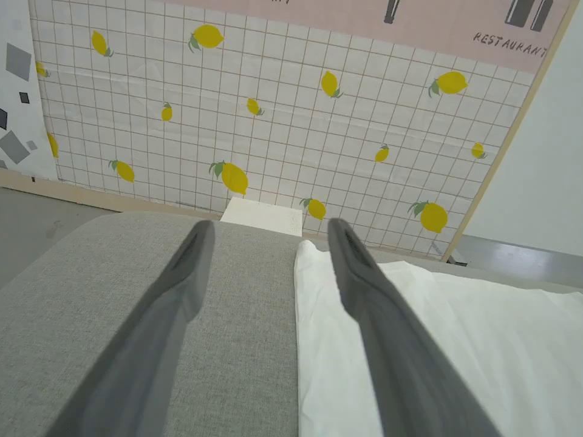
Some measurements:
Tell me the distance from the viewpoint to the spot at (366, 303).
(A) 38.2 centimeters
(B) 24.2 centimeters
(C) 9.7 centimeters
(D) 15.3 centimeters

C

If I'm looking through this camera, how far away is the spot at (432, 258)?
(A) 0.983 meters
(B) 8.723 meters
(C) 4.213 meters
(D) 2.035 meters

A

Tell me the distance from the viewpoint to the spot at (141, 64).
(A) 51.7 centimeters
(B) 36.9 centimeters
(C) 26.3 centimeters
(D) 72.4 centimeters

D

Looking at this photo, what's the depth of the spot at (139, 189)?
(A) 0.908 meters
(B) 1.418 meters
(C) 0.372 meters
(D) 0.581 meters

A

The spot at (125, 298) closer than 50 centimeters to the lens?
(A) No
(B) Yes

B

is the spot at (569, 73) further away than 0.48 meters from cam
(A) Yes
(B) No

A

